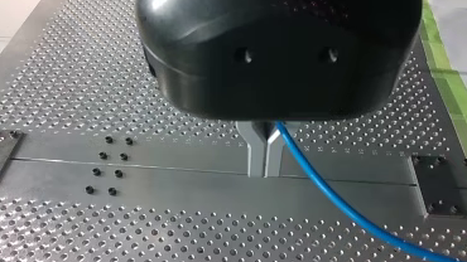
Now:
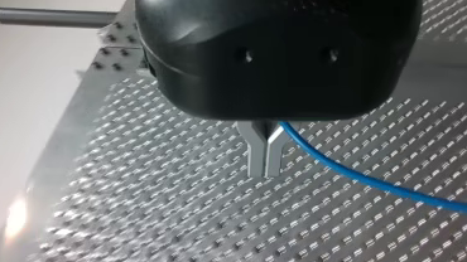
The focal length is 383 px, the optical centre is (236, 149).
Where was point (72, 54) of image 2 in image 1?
out of view
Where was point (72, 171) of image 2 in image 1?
out of view
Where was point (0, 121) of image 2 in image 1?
out of view
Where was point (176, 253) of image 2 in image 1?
out of view
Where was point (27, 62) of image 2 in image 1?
out of view
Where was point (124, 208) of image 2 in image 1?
out of view
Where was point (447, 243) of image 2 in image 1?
out of view
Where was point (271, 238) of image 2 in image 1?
out of view
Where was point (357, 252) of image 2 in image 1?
out of view
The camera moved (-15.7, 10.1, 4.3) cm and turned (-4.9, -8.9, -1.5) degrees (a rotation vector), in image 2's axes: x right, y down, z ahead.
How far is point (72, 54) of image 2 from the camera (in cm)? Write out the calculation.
Same point in image 1: out of view, so can't triangulate
Depth: about 59.2 cm
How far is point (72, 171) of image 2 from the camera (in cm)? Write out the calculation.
Same point in image 1: out of view, so can't triangulate
Depth: about 43.9 cm
